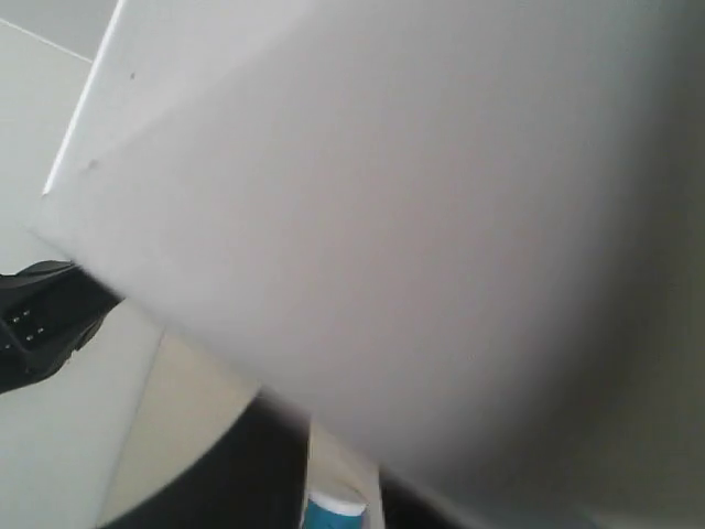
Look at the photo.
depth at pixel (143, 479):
69 cm.
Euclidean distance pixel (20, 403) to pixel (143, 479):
22 cm.
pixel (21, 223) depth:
71 cm.
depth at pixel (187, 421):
63 cm.
